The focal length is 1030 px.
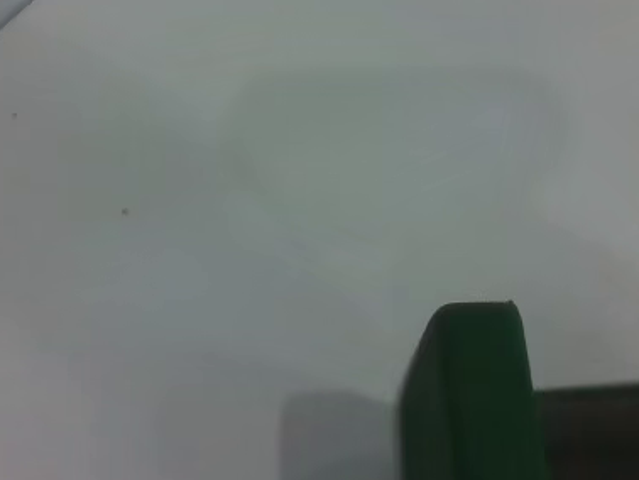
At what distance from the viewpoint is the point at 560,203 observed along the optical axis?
307mm

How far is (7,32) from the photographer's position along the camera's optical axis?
0.326 m

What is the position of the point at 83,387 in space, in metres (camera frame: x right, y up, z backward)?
(-0.063, -0.040, -0.275)

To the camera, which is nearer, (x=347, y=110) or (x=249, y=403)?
(x=249, y=403)

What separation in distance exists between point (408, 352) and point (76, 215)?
103 millimetres

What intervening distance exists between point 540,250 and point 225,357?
0.312ft

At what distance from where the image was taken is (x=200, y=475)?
0.873 ft

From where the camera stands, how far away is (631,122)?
1.052 feet

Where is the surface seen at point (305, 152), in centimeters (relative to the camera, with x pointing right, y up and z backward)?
(-0.4, 2.6, -31.1)

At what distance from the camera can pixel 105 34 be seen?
32.8 centimetres

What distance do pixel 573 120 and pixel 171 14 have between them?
13.2cm

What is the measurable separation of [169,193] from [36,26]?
77 millimetres

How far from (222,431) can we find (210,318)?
0.032 metres

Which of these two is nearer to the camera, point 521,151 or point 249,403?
point 249,403

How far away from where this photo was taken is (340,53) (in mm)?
329

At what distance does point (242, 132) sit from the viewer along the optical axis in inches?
12.36

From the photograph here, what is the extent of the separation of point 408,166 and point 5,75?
129 mm

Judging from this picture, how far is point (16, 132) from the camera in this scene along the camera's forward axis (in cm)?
31.0

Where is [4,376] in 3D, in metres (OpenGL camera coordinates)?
(-0.085, -0.037, -0.276)

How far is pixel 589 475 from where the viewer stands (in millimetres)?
269
